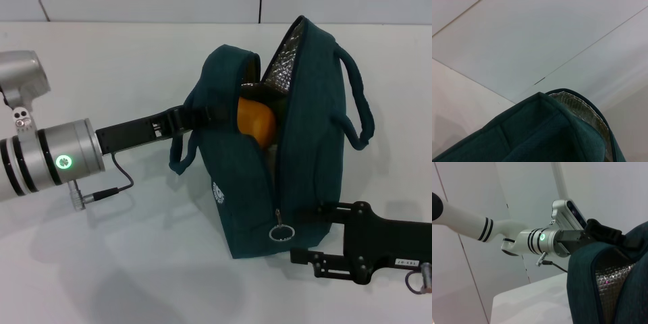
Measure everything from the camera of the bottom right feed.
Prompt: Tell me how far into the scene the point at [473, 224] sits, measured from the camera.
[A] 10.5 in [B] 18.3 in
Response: [B] 18.3 in

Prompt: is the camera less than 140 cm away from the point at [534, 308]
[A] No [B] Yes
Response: [B] Yes

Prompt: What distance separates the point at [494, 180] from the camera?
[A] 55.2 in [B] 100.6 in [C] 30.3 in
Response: [A] 55.2 in

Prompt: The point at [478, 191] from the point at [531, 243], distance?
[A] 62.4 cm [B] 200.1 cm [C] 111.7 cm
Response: [C] 111.7 cm

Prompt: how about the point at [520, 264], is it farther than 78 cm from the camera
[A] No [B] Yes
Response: [B] Yes

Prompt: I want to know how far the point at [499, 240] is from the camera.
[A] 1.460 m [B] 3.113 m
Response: [A] 1.460 m

